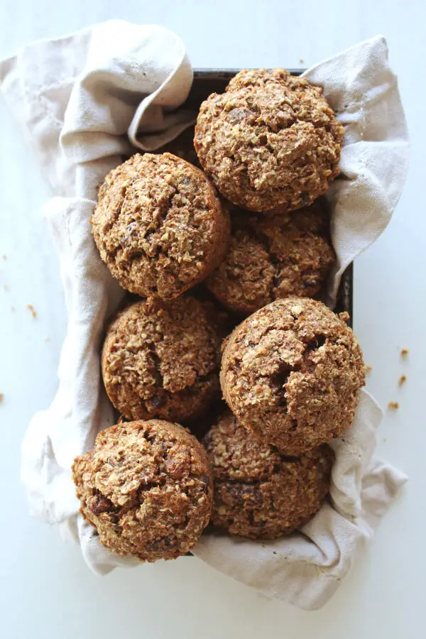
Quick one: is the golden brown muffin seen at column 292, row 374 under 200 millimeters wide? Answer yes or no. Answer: yes
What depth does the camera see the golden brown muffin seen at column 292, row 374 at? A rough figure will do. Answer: Approximately 440 millimeters.
